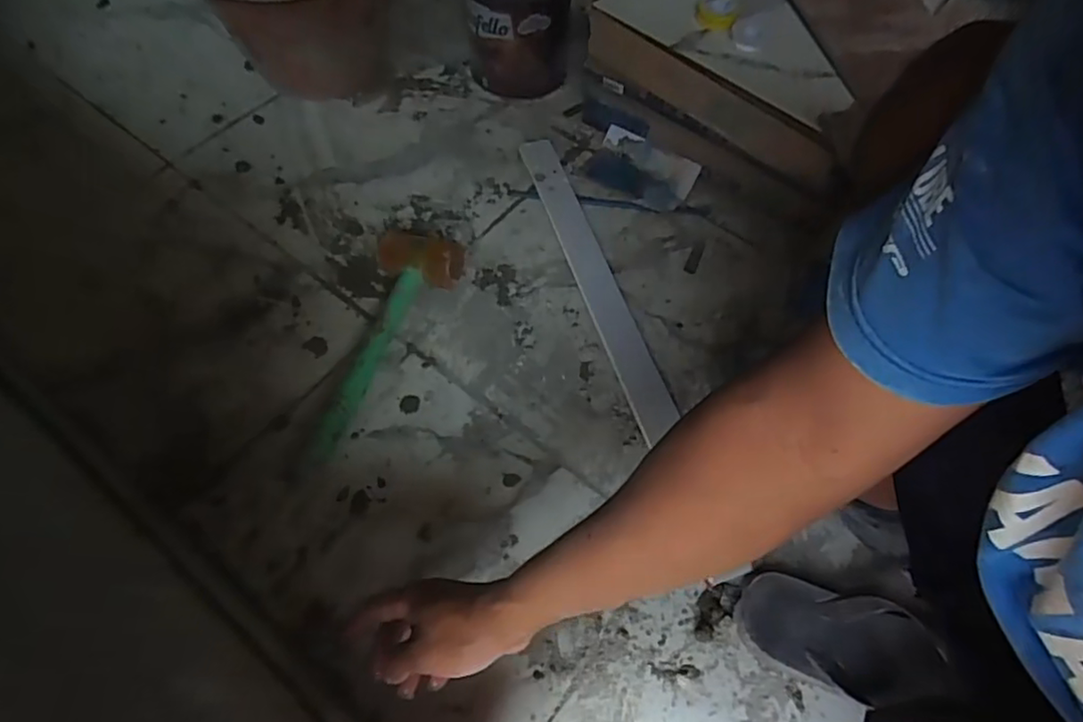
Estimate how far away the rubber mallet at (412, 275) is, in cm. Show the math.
Opposite edges: (405, 231), (327, 460)
Real size ~ 27.0 cm
Size in pixels = sqrt((405 - 327)**2 + (460 - 231)**2) = 242 px
Focal length ~ 610 px
Depth = focal length * real size / size in pixels = 610 * 27.0 / 242 = 68.1 cm
